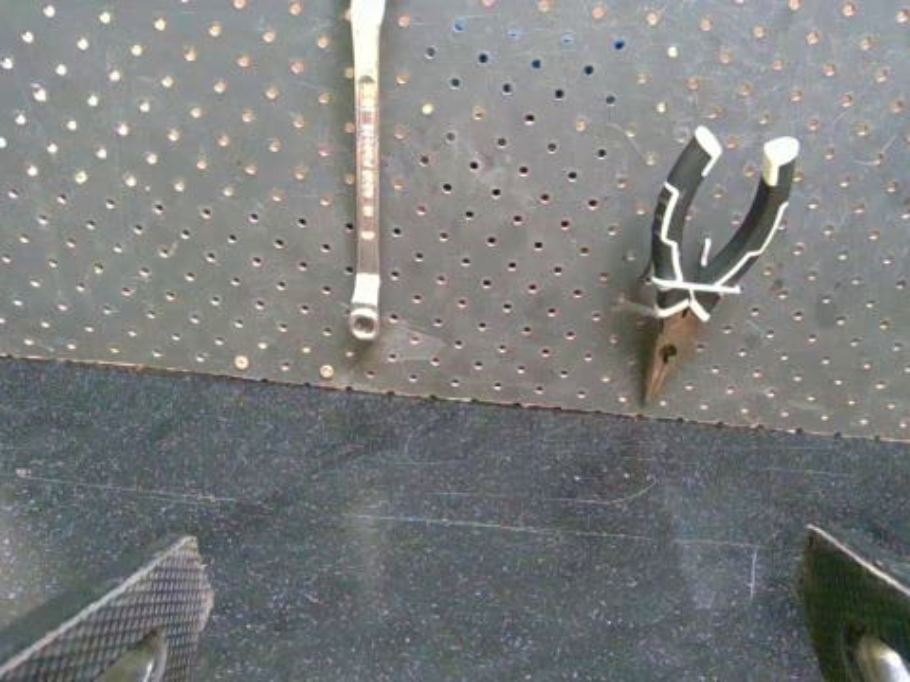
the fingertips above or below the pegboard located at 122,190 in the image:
below
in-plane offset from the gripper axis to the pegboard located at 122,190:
21.1 cm to the left, then 0.2 cm up
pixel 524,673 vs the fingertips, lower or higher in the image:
lower
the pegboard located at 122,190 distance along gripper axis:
24.3 cm
